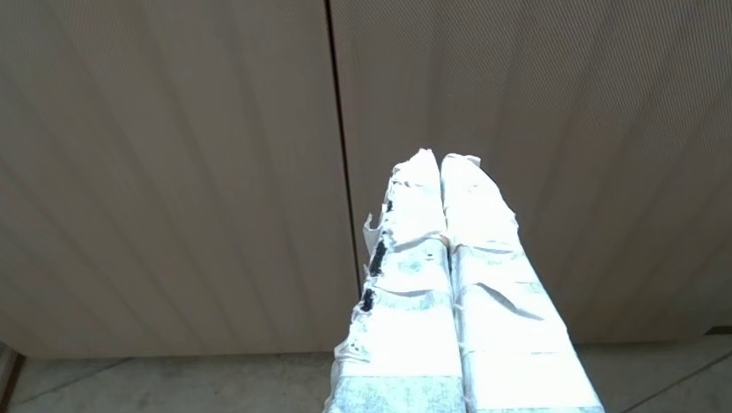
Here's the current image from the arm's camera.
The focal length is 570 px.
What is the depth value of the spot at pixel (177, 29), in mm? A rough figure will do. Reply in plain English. The range from the camera to the spot at pixel (177, 29) is 303 mm.
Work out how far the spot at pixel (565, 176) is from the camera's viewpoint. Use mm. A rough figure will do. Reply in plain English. The distance from the camera to the spot at pixel (565, 176) is 409 mm.
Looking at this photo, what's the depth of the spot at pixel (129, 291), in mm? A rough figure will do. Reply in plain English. The spot at pixel (129, 291) has a depth from the camera of 560 mm.
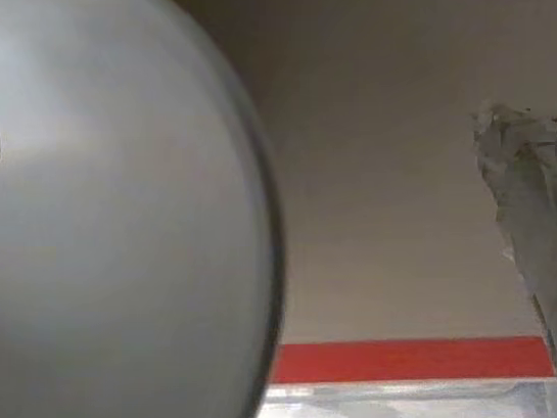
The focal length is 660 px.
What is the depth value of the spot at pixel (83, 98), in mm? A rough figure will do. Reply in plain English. The range from the camera to the spot at pixel (83, 98) is 153 mm.
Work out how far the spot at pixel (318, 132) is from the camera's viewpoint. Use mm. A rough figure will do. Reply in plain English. The distance from the camera to the spot at pixel (318, 132) is 172 mm.
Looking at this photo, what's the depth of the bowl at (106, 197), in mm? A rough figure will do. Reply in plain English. The bowl at (106, 197) has a depth from the camera of 164 mm.
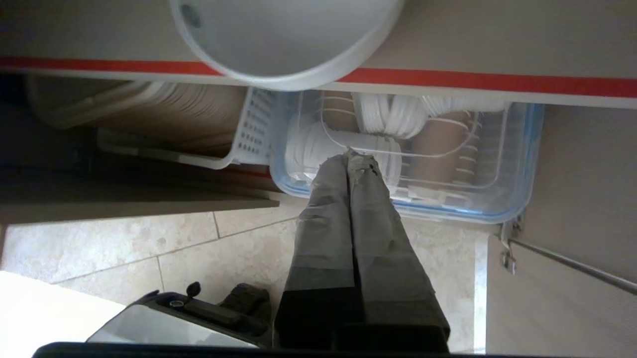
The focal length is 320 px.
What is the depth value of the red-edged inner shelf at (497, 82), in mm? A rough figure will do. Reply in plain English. The range from the camera to the red-edged inner shelf at (497, 82) is 177 mm.
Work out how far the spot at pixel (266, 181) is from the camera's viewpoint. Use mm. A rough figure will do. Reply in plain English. The distance from the camera to the spot at pixel (266, 181) is 645 mm.
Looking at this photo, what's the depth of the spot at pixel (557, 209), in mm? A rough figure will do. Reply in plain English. The spot at pixel (557, 209) has a depth from the camera of 315 mm.
